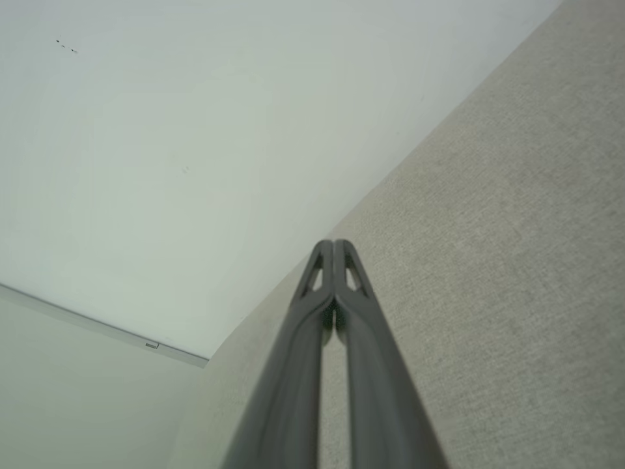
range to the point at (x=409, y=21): 471 millimetres
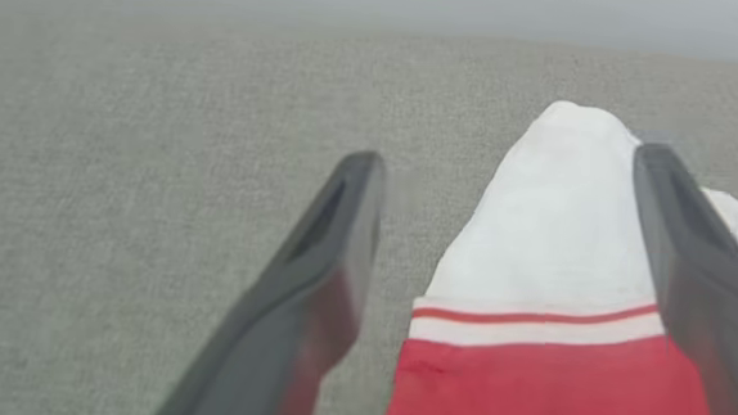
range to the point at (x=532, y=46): 396 millimetres
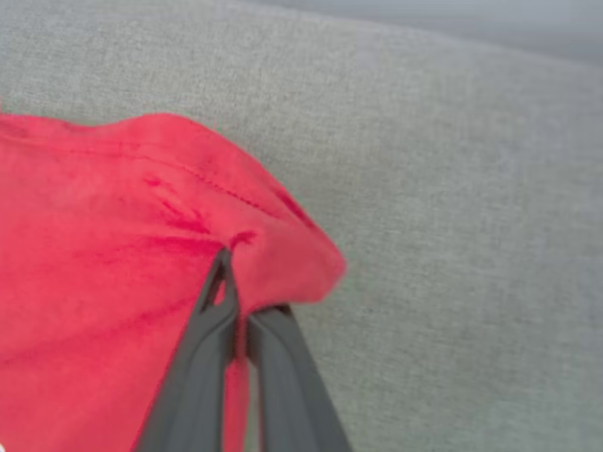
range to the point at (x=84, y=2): 193 millimetres
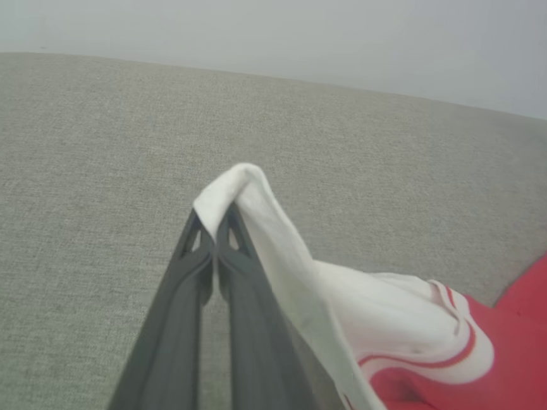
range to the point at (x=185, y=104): 307 millimetres
